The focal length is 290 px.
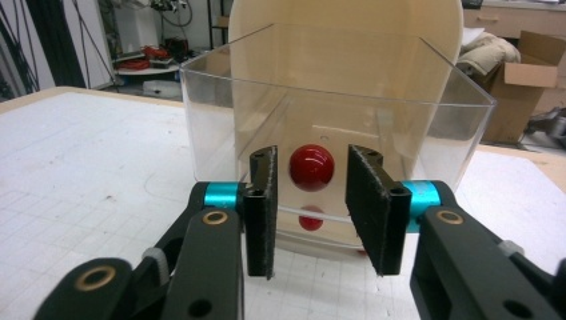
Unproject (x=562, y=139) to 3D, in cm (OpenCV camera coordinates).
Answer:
(167.3, -12.1, 172.4)

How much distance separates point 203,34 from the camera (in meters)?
2.88

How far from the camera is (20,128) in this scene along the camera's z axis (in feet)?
1.34

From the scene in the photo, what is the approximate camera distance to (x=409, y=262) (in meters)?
0.24

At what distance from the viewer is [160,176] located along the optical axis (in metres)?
0.32

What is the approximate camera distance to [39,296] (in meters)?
0.20

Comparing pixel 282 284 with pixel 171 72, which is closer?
pixel 282 284

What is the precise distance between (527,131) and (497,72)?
514mm

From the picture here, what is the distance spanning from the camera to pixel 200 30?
2.87 m

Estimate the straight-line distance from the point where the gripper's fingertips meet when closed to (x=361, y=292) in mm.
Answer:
144

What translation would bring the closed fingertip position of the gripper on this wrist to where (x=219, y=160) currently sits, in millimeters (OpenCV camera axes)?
(-40, -6, 31)

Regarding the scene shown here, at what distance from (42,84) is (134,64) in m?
1.50

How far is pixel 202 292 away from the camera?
1.84 inches

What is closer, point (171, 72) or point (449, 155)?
point (449, 155)

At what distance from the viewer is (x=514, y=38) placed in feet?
6.08

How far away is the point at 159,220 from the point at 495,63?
6.595 feet

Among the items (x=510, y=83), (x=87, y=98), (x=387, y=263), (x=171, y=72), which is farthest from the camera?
(x=171, y=72)

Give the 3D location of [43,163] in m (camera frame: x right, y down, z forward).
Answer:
(-0.279, 0.004, 0.335)

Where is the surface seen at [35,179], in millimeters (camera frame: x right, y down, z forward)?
(-265, 21, 308)

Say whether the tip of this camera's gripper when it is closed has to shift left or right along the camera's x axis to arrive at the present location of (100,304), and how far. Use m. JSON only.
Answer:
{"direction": "left", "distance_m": 0.037}

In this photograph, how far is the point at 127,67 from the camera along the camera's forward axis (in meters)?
2.44

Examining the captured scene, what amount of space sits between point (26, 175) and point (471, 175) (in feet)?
1.71

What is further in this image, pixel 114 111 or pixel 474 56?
pixel 474 56

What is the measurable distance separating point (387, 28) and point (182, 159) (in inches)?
10.59

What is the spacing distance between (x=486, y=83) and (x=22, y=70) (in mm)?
2303

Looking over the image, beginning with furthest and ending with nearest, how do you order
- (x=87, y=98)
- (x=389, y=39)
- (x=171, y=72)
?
(x=171, y=72)
(x=87, y=98)
(x=389, y=39)

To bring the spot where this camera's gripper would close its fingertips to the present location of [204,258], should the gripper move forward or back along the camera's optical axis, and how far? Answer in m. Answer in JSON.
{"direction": "back", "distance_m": 0.058}
